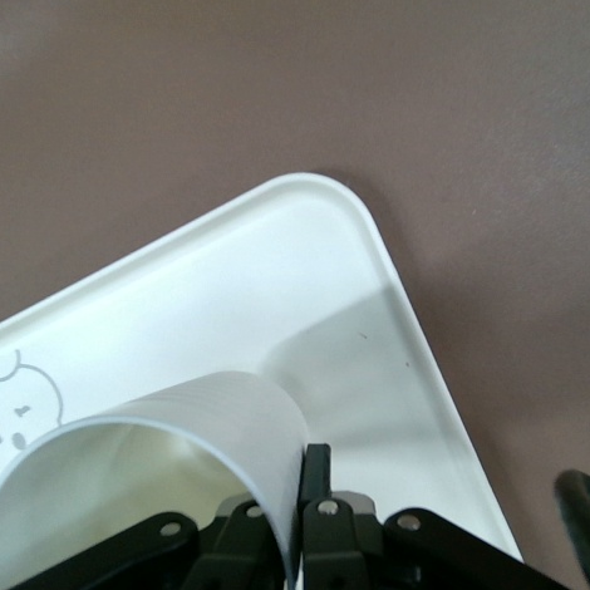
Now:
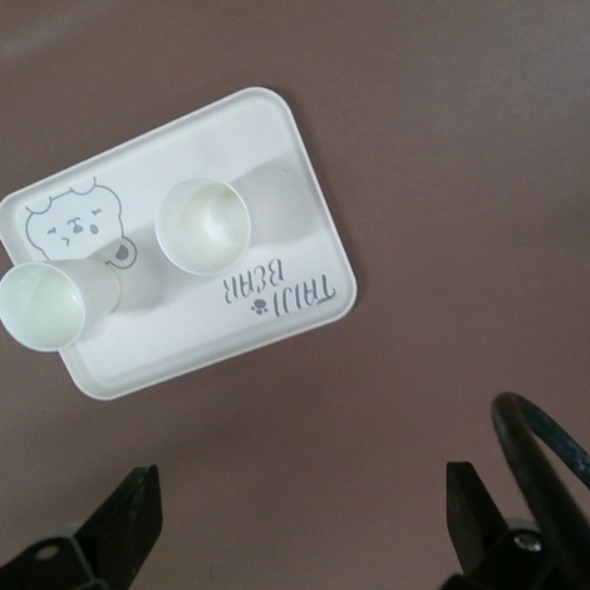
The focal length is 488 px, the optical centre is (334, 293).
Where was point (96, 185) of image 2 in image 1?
[20, 364]
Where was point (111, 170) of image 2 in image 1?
[45, 336]
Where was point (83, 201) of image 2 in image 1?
[1, 392]
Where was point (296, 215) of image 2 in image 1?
[395, 422]
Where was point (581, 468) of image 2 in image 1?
on the gripper
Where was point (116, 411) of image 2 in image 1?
out of view
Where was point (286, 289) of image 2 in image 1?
hidden
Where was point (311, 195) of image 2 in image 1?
[426, 381]
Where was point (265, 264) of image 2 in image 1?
hidden
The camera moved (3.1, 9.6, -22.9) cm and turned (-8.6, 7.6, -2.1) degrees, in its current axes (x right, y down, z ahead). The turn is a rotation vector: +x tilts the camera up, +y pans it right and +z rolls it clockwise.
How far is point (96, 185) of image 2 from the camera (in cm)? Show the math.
In image 1: (20, 364)
Lens distortion: small
Corrected for the turn = (20, 364) rotated by (8.6, -7.6, 2.1) degrees = (-78, 280)
Disparity in x = -78 - 96 = -174 px
Pixels from centre = -78 - 334 = -412 px
Depth = (focal length × move right - pixels from centre × move ahead) / disparity = (488 × 3.1 - (-412) × (-22.9)) / (-174) = (1512.8 - 9434.8) / (-174) = -7922 / (-174) = 45.5 cm
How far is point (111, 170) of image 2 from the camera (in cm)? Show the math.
In image 1: (45, 336)
Lens distortion: small
Corrected for the turn = (45, 336) rotated by (8.6, -7.6, 2.1) degrees = (-51, 250)
Disparity in x = -51 - 111 = -162 px
Pixels from centre = -51 - 334 = -385 px
Depth = (focal length × move right - pixels from centre × move ahead) / disparity = (488 × 3.1 - (-385) × (-22.9)) / (-162) = (1512.8 - 8816.5) / (-162) = -7303.7 / (-162) = 45.1 cm
